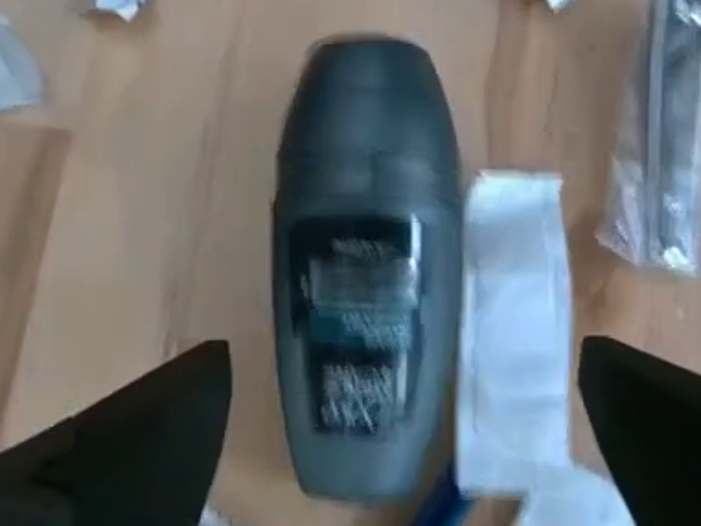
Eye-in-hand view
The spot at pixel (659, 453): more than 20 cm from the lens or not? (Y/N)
N
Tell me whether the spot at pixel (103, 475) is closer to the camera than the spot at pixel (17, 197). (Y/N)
Y
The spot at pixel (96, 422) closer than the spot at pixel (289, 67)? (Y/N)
Y
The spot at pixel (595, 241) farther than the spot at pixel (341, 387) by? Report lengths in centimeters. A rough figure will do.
3 cm
